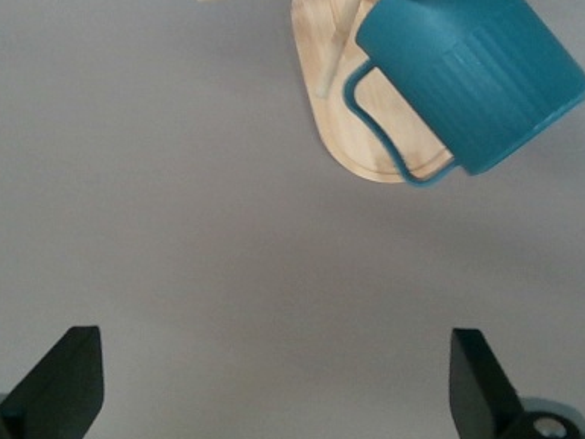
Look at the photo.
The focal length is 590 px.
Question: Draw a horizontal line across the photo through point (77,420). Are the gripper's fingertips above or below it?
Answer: Above.

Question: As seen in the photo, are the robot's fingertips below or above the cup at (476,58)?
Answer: Below.

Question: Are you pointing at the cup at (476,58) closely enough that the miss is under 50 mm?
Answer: No.

